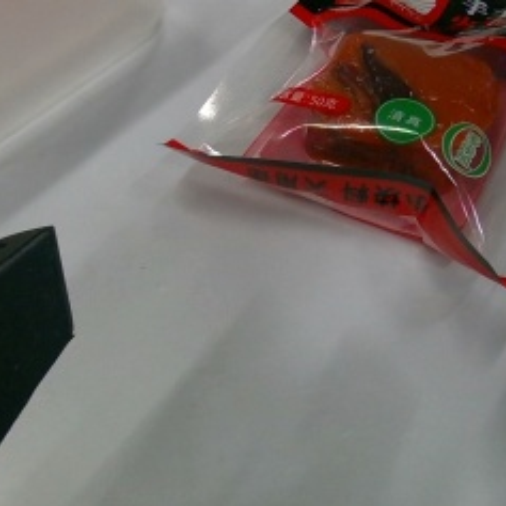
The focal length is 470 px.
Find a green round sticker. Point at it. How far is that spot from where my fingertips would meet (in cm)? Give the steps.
Where the fingertips would meet: at (304, 264), depth: about 11.2 cm
Green round sticker: at (404, 120), depth: about 13.4 cm
Ahead = object depth - fingertip depth = 13.4 - 11.2 = 2.2 cm
Right of the fingertips: about 3.1 cm
Down from the fingertips: about -4.1 cm
Distance = sqrt(ahead^2 + right^2 + down^2) = sqrt(2.2^2 + 3.1^2 + (-4.1)^2) = 5.6 cm
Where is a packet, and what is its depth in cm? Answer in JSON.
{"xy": [364, 120], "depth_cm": 13.8}
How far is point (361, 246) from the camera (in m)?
0.15
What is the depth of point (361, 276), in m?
0.14
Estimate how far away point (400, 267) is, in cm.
14.1
